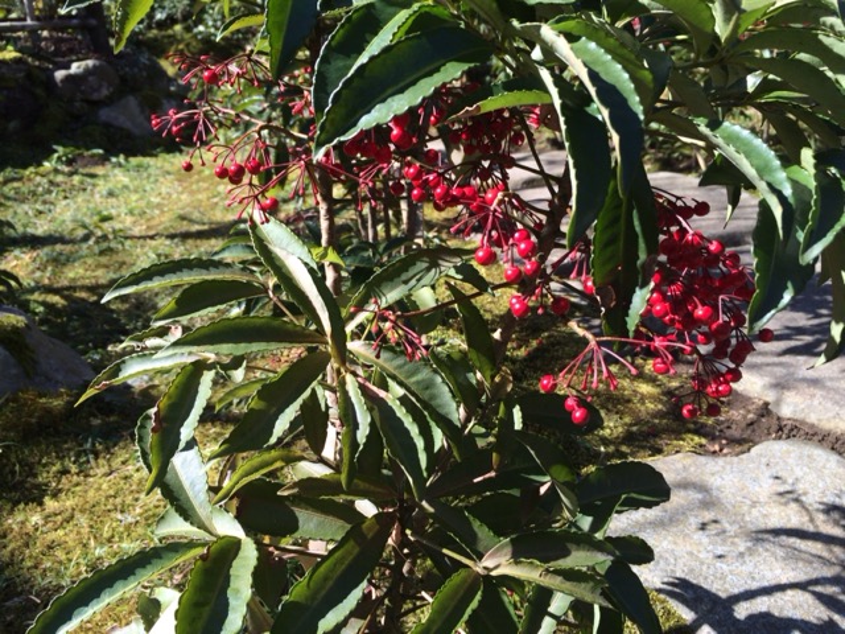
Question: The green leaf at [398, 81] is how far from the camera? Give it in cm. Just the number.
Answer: 69

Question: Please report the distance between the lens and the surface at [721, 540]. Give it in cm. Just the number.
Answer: 97

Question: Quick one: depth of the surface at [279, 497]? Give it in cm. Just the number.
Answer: 78

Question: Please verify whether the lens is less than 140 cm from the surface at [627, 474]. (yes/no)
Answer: Yes

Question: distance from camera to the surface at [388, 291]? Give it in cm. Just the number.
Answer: 77

